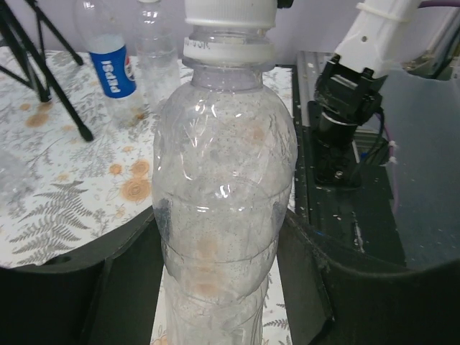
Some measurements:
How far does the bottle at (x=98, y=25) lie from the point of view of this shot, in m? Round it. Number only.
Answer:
0.37
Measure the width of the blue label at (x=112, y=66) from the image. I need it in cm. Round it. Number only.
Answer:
5
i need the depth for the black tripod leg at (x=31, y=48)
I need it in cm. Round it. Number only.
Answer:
40
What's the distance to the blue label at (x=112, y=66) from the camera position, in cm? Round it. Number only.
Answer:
41
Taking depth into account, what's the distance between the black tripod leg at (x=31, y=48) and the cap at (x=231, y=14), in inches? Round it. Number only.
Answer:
17
